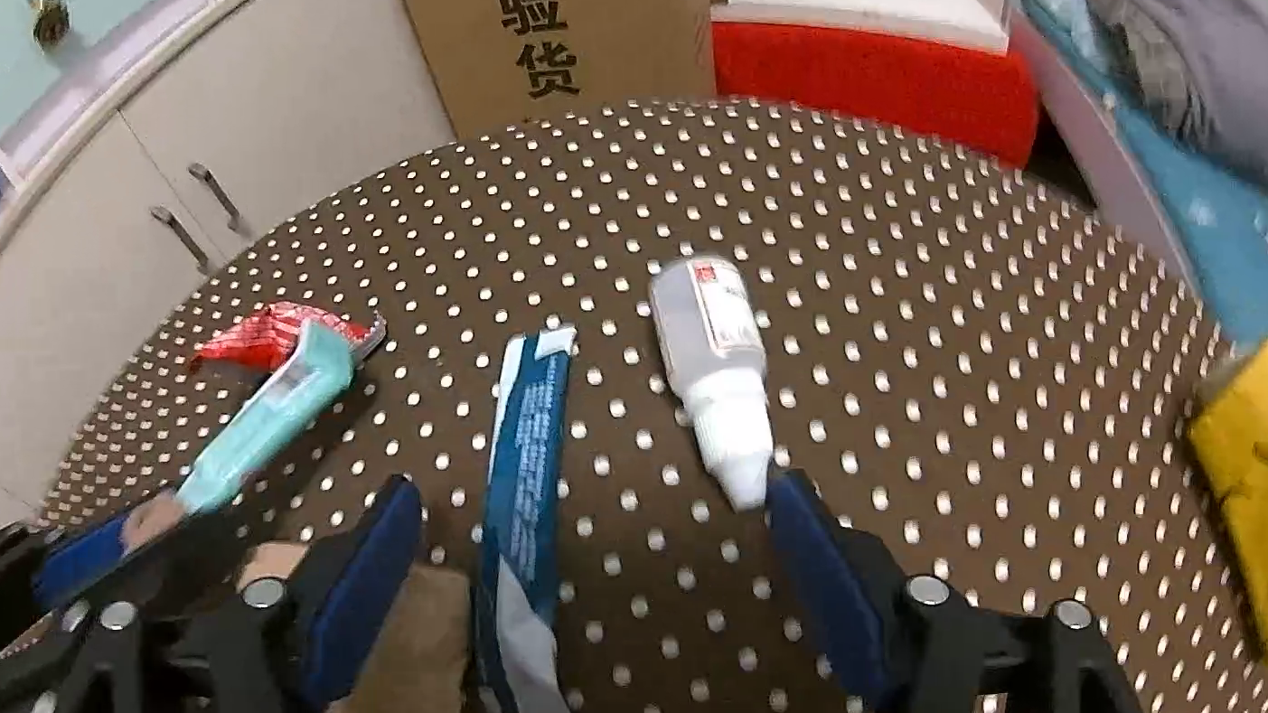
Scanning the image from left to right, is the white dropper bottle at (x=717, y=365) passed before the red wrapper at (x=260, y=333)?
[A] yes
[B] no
[B] no
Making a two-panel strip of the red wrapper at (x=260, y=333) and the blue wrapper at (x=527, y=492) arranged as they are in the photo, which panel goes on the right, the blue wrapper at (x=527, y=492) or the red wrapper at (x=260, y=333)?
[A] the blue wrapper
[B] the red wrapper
[A] the blue wrapper
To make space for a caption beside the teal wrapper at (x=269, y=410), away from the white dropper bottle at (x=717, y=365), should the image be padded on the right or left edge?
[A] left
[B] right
[A] left
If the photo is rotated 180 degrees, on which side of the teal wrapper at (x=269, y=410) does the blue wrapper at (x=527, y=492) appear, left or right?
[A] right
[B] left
[B] left
